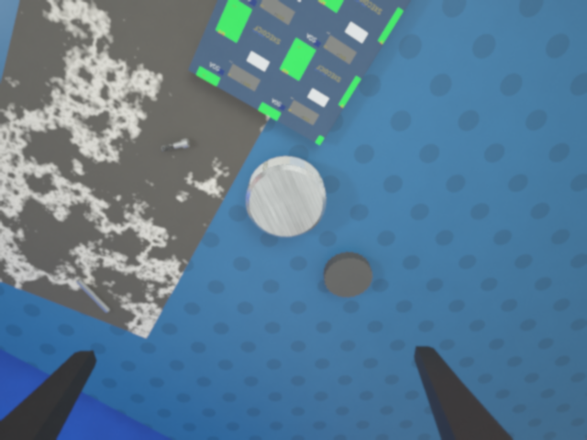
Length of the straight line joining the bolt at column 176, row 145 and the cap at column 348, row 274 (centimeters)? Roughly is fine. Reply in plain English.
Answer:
They're about 25 cm apart.
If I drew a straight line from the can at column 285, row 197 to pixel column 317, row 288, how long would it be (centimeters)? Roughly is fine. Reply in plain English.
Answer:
Somewhere around 15 cm.
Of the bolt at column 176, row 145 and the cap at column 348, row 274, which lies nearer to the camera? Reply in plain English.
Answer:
The bolt.
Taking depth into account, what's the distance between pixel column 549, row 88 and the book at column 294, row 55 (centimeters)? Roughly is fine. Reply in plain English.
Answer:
It comes to 26 cm.
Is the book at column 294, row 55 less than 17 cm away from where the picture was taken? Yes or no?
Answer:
No
